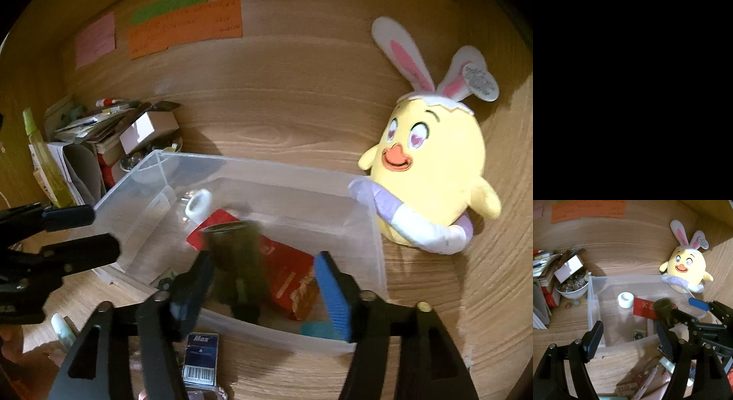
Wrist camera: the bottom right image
the small card at [638, 335] → the white tape roll at [625, 300] length:
92 mm
grip width for the white tape roll at [625, 300]:
41 mm
the red packet at [642, 308] z distance from camera:
233 mm
